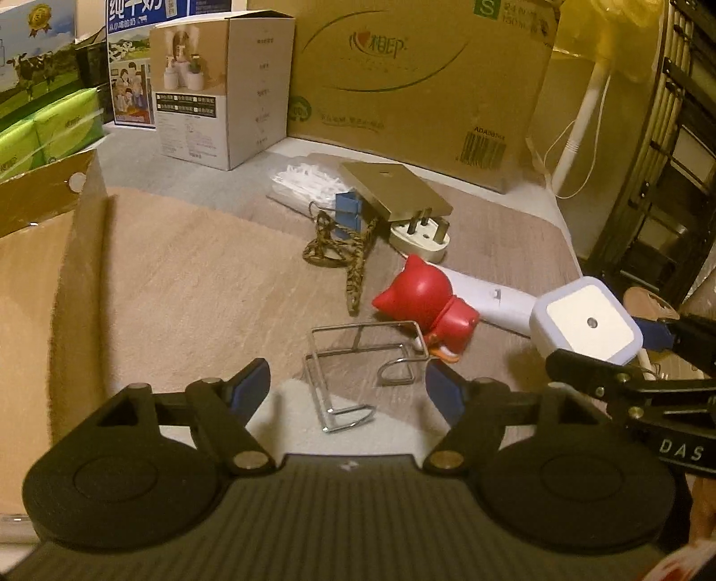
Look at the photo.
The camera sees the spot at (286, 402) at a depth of 18.2 cm.
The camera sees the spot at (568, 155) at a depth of 69.8 cm.
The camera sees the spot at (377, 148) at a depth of 42.4 cm.
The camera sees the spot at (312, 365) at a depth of 20.2 cm.
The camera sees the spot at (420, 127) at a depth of 38.5 cm.
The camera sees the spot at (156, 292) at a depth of 22.1 cm.
